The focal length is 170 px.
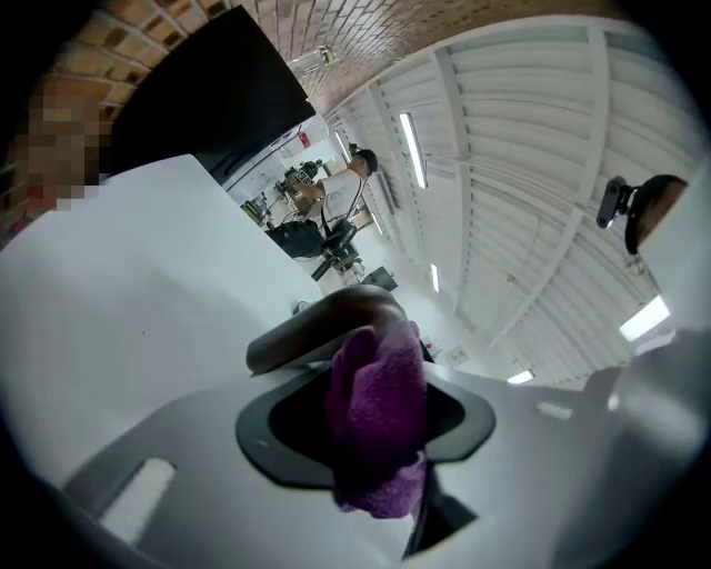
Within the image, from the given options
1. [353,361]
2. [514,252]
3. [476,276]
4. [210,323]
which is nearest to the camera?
[353,361]

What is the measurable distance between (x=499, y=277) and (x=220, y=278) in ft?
11.419

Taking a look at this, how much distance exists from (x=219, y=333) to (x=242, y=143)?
418 millimetres

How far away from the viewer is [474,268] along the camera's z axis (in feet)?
9.966

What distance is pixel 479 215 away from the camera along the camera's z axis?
85.71 inches

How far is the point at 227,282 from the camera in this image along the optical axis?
228 mm

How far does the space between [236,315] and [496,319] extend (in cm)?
438.2

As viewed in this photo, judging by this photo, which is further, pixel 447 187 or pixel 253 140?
pixel 447 187

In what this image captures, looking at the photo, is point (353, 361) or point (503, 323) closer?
point (353, 361)

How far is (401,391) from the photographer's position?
0.224ft

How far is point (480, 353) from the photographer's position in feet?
11.838

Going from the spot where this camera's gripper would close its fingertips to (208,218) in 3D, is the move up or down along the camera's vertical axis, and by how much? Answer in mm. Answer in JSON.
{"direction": "up", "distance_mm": 171}

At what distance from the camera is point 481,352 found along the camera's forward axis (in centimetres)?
360.0

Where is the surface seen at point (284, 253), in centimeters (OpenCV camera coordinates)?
(-23.8, -8.7, 51.4)

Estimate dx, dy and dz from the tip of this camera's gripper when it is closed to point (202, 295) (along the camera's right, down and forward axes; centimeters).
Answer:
(-21.2, -3.5, 6.4)

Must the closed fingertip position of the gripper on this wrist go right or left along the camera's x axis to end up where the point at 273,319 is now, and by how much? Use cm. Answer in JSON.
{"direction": "left", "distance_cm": 16.6}

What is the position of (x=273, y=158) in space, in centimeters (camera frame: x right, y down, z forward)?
(-60.7, -87.6, 97.3)

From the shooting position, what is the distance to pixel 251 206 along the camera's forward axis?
1510 mm

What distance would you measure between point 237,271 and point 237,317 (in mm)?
94

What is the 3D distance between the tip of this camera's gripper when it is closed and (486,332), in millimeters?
5080

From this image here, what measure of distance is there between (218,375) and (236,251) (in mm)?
234

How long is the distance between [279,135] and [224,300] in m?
0.393

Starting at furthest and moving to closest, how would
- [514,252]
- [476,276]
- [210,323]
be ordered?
[476,276] > [514,252] > [210,323]

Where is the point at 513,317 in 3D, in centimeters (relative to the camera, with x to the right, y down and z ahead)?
(269.0, 63.7, 228.3)

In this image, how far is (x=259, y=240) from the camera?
0.398 m

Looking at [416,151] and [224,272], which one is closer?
[224,272]

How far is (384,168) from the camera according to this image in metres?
3.936
